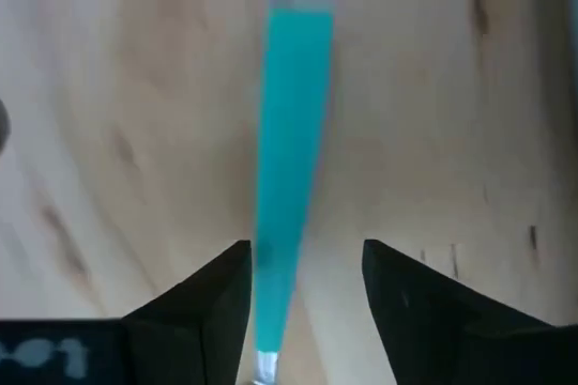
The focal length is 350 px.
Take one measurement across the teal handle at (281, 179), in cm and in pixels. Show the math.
True size ≈ 1.8 cm
Endpoints: (258, 178), (312, 182)
Size in pixels = √((312 − 258)² + (182 − 178)²) = 54 px
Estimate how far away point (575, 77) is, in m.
0.11
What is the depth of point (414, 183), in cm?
12.2
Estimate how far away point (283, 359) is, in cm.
14.6
